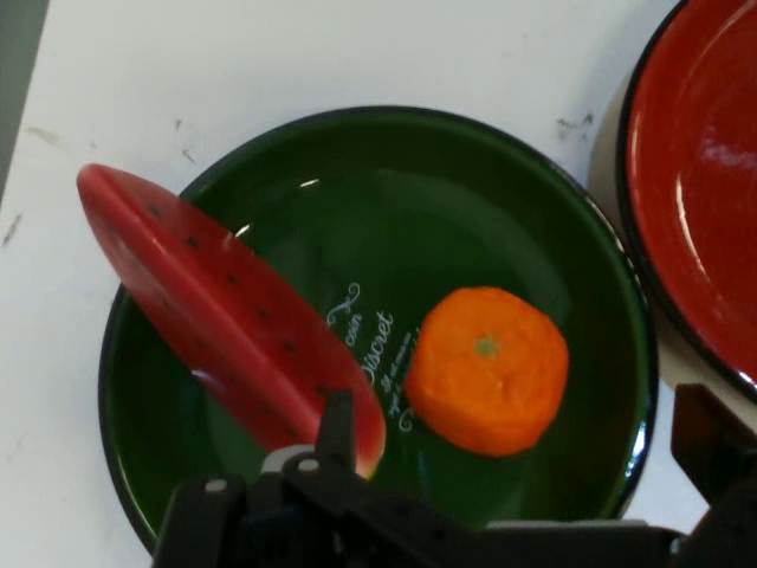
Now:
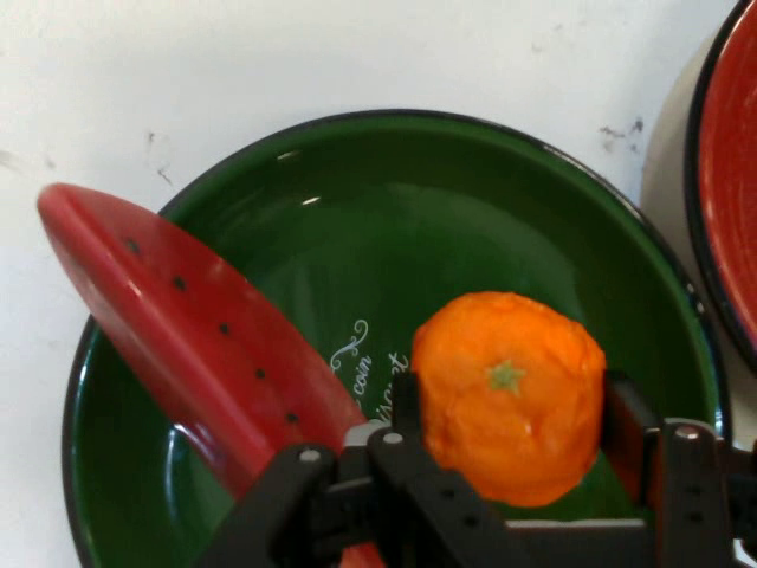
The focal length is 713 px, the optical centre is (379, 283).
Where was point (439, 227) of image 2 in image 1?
[419, 204]
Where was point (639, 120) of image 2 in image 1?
[590, 113]
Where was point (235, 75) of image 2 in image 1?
[251, 73]
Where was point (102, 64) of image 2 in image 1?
[137, 62]
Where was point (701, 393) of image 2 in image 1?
[626, 339]
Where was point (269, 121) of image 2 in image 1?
[278, 113]
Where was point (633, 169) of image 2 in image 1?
[582, 154]
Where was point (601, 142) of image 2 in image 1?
[557, 131]
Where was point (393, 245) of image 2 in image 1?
[380, 219]
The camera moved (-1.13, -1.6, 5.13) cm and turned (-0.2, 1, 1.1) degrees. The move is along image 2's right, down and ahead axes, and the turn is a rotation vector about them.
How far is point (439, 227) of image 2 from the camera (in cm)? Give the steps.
Same point in image 1: (419, 204)
Lens distortion: small
Corrected for the turn = (419, 204) rotated by (0.2, -1, -1.1) degrees = (405, 201)
Disparity in x = 405 - 439 = -34 px
Pixels from centre = 405 - 379 = 26 px
Depth = (focal length · move right - pixels from centre · move ahead) / disparity = (713 · (-1.13) - 26 · 5.13) / (-34) = (-805.69 - 133.38) / (-34) = -939.07 / (-34) = 27.6 cm
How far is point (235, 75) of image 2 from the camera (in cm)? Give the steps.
Same point in image 1: (251, 73)
Lens distortion: small
Corrected for the turn = (251, 73) rotated by (0.2, -1, -1.1) degrees = (234, 72)
Disparity in y = 72 - 75 = -3 px, too small to triangulate
Estimated depth ≈ 31.5 cm
